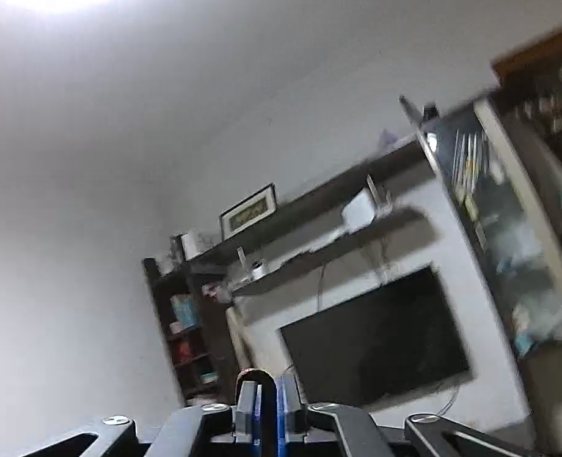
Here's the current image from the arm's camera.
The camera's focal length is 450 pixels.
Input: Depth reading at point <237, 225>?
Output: roughly 8.8 feet
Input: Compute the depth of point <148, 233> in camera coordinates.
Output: roughly 10.3 feet
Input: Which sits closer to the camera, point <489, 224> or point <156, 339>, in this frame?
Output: point <489, 224>
